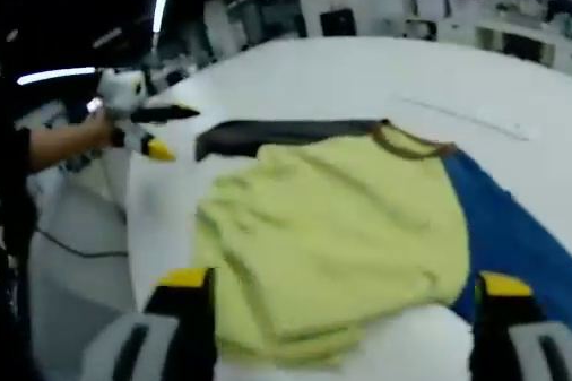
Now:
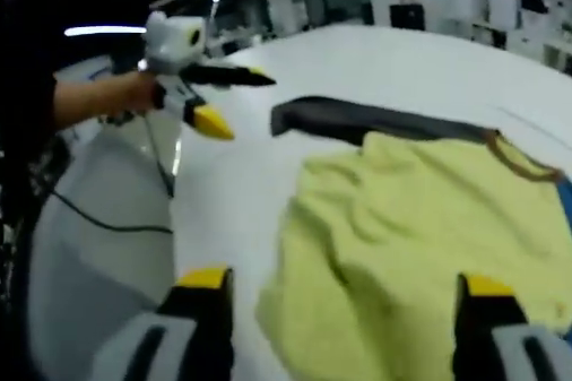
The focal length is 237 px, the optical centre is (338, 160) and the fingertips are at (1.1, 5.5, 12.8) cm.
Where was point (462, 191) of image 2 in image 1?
[340, 182]
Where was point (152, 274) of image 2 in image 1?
[115, 290]
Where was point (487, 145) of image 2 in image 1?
[372, 135]
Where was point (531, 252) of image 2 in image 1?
[405, 227]
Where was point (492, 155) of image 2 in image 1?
[375, 144]
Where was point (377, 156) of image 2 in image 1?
[267, 165]
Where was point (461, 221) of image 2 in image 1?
[338, 209]
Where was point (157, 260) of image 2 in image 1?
[118, 279]
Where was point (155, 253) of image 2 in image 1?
[116, 274]
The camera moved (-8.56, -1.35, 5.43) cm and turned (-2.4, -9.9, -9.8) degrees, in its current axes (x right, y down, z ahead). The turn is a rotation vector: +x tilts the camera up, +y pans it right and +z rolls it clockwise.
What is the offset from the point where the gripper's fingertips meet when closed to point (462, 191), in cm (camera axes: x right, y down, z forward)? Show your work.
Same point in image 1: (340, 182)
Lens distortion: too large to triangulate
Depth by eye ≈ 21.5 cm
Right of the camera ≈ 12.5 cm
Down from the camera ≈ 3.2 cm
Offset = (right, down, depth) − fingertips = (12.5, 3.2, 21.5) − (1.1, 5.5, 12.8) = (11.4, -2.3, 8.7) cm
If I closed now, would that point be between the fingertips? no
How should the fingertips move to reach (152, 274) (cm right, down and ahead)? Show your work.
Same point in image 1: (115, 290)
Lens distortion: too large to triangulate
Depth by eye ≈ 18.1 cm
Right of the camera ≈ -20.9 cm
Down from the camera ≈ 12.8 cm
Offset = (right, down, depth) − fingertips = (-20.9, 12.8, 18.1) − (1.1, 5.5, 12.8) = (-22.0, 7.3, 5.3) cm
If I closed now, would that point be between the fingertips? no
